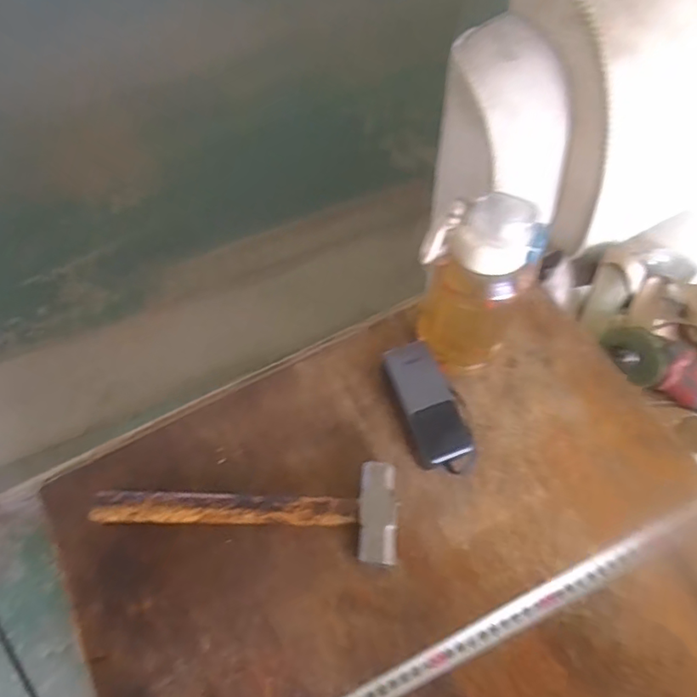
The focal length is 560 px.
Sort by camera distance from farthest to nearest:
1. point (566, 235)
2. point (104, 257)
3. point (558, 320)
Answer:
1. point (104, 257)
2. point (566, 235)
3. point (558, 320)

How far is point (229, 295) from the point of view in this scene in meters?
1.69

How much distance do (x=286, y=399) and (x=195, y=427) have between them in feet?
0.35

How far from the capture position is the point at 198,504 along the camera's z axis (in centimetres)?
57.3

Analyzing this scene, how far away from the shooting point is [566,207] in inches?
36.97

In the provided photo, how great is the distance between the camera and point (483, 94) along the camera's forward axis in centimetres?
81.7

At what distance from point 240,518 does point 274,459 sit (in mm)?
72

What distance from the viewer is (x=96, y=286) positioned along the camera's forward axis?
5.378 feet

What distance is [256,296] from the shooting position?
1692mm

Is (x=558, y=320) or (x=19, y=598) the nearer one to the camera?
(x=558, y=320)

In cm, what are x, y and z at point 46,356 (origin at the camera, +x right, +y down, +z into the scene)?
(-82.2, 2.2, 152.5)

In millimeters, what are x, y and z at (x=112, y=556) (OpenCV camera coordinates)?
(-239, 210, 567)

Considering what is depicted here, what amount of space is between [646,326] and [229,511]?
0.73m

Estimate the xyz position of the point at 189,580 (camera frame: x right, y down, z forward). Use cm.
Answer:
(-15.8, 23.0, 55.5)

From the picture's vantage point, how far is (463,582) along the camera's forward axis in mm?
554

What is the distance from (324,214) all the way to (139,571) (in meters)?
1.47

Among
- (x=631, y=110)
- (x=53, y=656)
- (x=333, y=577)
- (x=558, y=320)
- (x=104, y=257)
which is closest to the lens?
(x=333, y=577)

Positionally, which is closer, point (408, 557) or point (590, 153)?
point (408, 557)

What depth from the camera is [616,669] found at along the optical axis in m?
0.53

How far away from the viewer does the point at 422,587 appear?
1.814 ft

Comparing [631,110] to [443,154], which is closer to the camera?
[631,110]

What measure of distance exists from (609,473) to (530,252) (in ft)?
0.91

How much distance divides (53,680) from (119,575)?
832 millimetres
